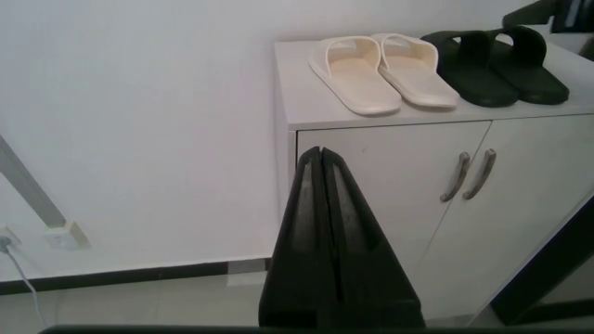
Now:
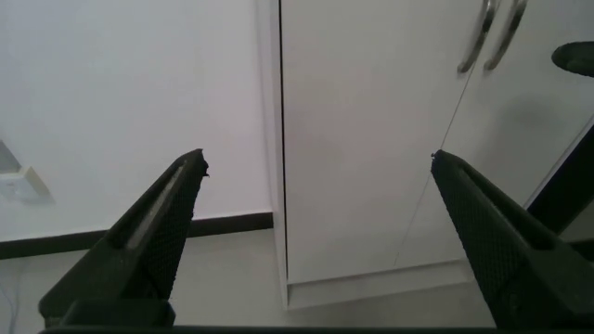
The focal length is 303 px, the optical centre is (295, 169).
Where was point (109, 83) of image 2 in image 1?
[144, 161]
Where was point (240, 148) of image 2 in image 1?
[255, 207]
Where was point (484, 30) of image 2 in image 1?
[460, 176]
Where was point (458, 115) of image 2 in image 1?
[442, 224]
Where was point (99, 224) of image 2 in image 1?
[129, 264]
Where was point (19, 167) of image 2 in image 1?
[64, 222]
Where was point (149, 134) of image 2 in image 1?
[177, 198]
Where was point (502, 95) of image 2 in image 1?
[479, 211]
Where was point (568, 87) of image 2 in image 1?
[535, 204]
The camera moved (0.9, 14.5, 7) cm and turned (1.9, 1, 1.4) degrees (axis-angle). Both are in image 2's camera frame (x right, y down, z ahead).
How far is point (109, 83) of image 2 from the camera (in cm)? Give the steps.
In image 1: (144, 161)
Lens distortion: small
With the camera's turn undone = (144, 161) rotated by (-1.9, -1, -1.4) degrees = (137, 175)
Parallax in y = 175 - 83 = 92 px
Pixels from centre = 175 - 169 = 6 px
Depth = (focal length * move down - pixels from centre * move ahead) / parallax = (303 * 14.5 - 6 * 7) / 92 = (4393.5 - 42) / 92 = 4351.5 / 92 = 47.3 cm
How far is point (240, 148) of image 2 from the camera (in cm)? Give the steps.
In image 1: (255, 207)
Lens distortion: small
With the camera's turn undone = (255, 207) rotated by (-1.9, -1, -1.4) degrees = (250, 218)
Parallax in y = 218 - 148 = 70 px
Pixels from centre = 218 - 169 = 49 px
Depth = (focal length * move down - pixels from centre * move ahead) / parallax = (303 * 14.5 - 49 * 7) / 70 = (4393.5 - 343) / 70 = 4050.5 / 70 = 57.9 cm
